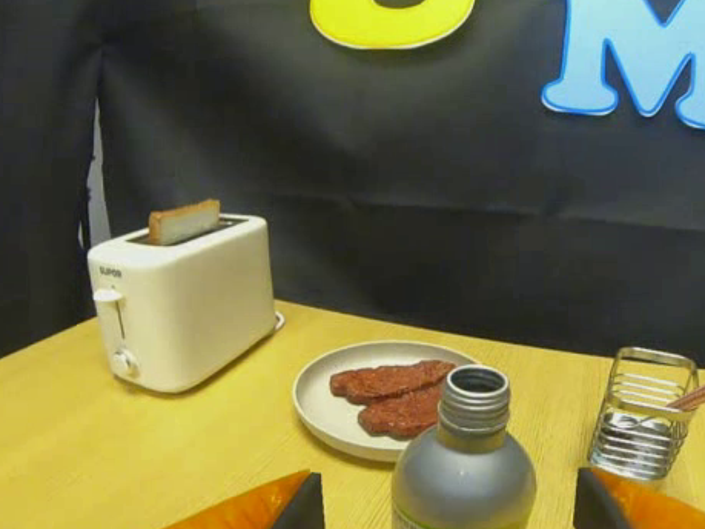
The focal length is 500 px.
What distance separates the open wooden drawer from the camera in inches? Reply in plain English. This image doesn't seem to have an open wooden drawer in it.
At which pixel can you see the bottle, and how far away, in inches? [461, 517], 6 in
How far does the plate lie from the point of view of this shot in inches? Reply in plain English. The plate sits about 17 in away.
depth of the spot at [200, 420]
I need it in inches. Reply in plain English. Depth: 17 in.
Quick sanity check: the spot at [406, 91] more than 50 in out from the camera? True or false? False.
